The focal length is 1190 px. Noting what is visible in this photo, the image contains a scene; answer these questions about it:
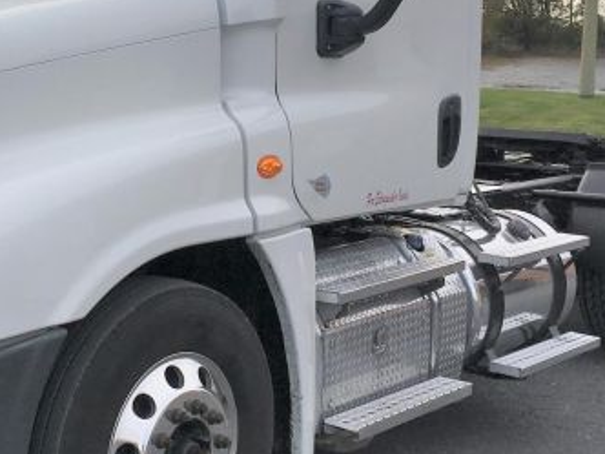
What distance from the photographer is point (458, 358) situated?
4.94 metres

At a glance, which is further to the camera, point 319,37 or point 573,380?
point 573,380

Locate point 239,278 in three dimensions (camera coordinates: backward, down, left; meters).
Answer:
(-3.92, 0.17, 0.21)

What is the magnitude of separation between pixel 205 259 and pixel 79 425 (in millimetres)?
826

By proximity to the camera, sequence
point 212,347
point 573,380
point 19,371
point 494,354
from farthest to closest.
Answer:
point 573,380 > point 494,354 > point 212,347 > point 19,371

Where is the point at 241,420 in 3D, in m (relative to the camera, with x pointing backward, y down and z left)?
(-3.73, 0.60, 0.19)

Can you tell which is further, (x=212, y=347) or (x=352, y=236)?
(x=352, y=236)

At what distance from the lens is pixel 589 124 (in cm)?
2378

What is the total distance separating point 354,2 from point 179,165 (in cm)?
105

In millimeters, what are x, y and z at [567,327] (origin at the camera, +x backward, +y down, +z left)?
(-6744, 536, -1418)

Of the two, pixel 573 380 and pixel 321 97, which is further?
pixel 573 380

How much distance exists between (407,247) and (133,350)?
1.69 meters

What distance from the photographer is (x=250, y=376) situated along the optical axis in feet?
12.2

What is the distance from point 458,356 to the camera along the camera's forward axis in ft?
16.2

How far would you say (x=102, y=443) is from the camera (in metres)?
3.24

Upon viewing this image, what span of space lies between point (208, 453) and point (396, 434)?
6.06ft

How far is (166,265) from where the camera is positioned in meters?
3.67

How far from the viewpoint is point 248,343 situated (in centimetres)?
369

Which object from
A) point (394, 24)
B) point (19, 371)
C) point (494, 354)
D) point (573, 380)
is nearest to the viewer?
point (19, 371)

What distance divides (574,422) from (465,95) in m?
1.72

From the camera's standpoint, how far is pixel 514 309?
17.8ft

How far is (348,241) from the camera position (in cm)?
455

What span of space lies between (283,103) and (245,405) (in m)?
0.98
